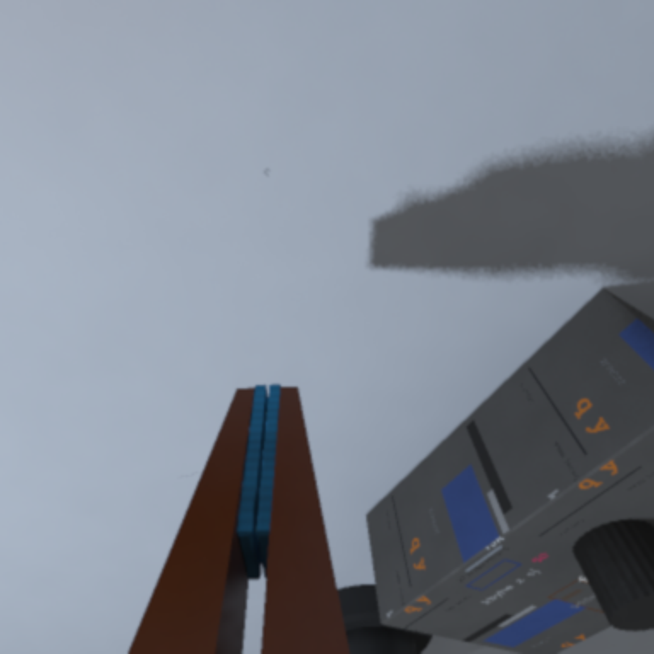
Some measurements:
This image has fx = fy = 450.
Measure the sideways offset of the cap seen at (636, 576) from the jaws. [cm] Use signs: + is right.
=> 11.6
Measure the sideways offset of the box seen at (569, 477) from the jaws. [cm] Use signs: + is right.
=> 9.6
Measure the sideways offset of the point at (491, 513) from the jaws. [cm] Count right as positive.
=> 7.8
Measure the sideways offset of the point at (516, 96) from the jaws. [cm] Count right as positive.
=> 7.1
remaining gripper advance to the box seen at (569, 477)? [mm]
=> 19
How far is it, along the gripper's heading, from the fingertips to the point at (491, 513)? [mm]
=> 25
